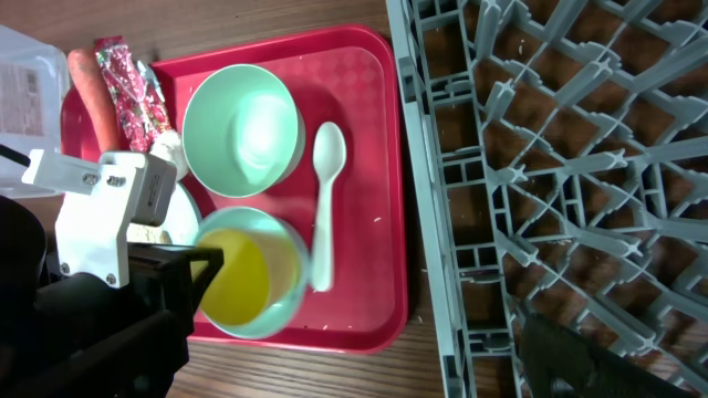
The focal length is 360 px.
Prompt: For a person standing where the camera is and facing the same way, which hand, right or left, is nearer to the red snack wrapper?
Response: left

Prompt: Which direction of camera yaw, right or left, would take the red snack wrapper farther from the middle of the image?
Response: right

